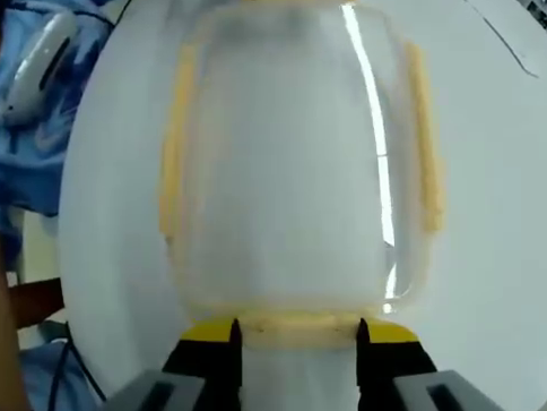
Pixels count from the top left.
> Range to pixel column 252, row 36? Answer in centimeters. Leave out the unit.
16.5
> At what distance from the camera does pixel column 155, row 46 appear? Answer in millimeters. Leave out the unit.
180
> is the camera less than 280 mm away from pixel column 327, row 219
Yes.
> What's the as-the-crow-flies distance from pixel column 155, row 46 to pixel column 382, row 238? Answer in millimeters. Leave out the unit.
263
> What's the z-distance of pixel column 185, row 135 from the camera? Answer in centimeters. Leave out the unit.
14.7
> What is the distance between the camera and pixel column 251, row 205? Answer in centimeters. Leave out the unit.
13.2
